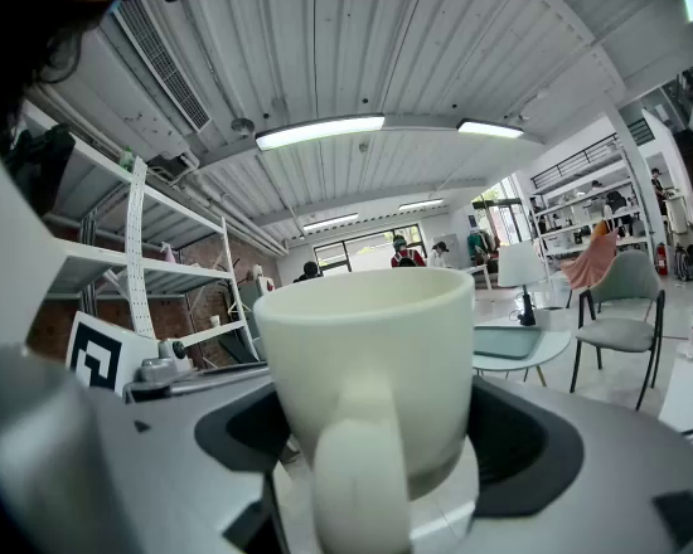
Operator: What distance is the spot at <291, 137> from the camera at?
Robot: ~60.3 in
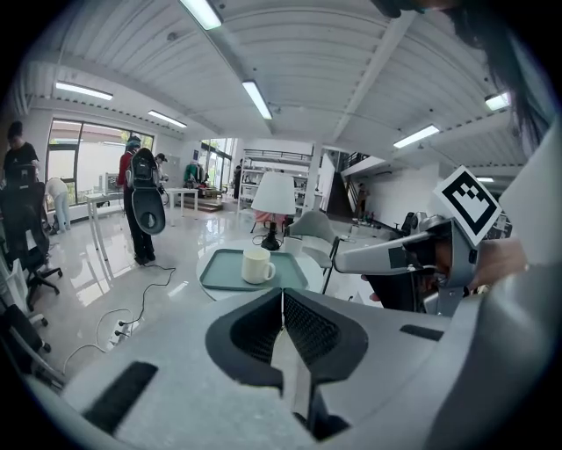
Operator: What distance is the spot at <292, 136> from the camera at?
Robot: ~142.4 in
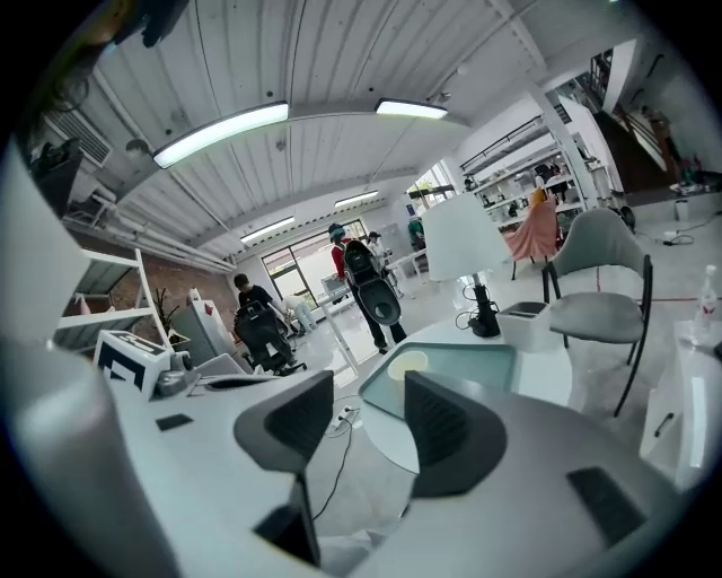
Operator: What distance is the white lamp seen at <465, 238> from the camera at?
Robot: ~12.6 in
